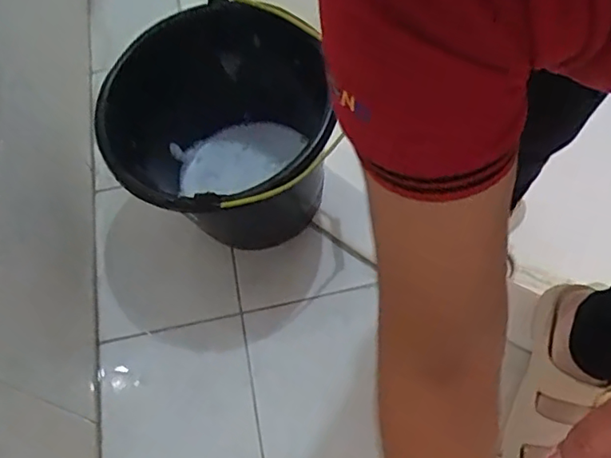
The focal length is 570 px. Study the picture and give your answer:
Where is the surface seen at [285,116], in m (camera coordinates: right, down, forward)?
(-0.027, -0.156, 0.806)

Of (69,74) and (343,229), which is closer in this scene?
(343,229)

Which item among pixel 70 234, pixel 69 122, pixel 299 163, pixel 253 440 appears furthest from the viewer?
pixel 69 122

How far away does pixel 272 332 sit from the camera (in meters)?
0.772

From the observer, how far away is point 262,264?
82.3 centimetres

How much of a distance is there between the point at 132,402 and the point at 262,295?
21.8cm

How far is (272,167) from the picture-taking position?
867 mm

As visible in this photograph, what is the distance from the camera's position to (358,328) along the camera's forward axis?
76.7cm

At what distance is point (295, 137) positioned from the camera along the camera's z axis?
88.2cm

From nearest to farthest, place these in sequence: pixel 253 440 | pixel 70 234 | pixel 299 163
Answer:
pixel 299 163 < pixel 253 440 < pixel 70 234

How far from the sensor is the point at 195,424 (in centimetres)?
71.6

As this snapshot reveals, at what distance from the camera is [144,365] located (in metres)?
0.746

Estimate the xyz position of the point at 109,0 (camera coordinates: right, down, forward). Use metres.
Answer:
(-0.377, -0.438, 1.137)

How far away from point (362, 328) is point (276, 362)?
0.405ft

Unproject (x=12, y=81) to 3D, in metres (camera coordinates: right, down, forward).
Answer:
(-0.397, -0.199, 0.800)

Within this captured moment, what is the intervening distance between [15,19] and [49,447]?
0.587m

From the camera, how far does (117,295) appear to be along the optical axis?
0.853 meters

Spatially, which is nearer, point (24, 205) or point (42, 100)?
point (24, 205)

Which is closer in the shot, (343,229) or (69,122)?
(343,229)

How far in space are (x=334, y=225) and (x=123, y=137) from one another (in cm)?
30.8

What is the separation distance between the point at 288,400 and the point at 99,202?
1.417 ft

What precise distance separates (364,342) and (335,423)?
0.112 m

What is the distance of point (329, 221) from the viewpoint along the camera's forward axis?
834 millimetres
